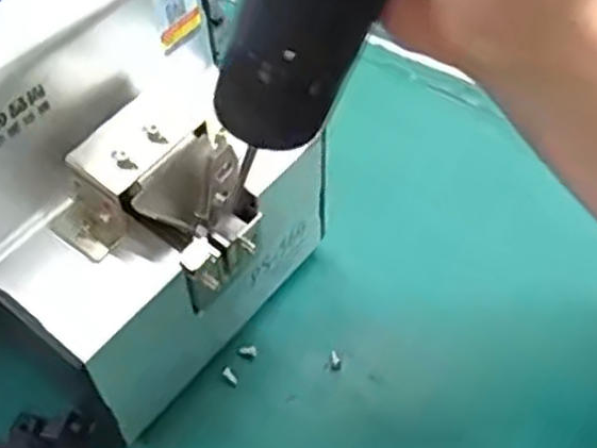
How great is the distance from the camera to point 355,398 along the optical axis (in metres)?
0.326

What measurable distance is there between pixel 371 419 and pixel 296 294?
0.199 ft

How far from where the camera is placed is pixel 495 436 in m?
0.317

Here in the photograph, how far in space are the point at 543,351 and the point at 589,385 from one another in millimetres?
21

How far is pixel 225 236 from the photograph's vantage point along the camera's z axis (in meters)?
0.284

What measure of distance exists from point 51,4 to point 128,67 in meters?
0.042

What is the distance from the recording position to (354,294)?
34.5 cm

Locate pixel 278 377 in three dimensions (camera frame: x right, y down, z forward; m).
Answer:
(-0.009, 0.063, 0.330)

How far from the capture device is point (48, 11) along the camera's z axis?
25.2cm

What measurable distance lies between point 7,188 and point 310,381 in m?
0.141

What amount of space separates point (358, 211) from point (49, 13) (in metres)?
0.157

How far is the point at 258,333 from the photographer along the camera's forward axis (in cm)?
33.8

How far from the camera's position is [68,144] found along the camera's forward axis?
0.286 m

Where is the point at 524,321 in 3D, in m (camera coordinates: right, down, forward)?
(0.092, 0.040, 0.336)

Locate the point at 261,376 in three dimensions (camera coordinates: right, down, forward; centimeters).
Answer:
(-1.6, 6.2, 33.0)

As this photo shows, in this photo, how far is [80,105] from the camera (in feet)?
0.935

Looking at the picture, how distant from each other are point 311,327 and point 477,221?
8.4 cm

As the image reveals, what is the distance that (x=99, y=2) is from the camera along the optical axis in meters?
0.257
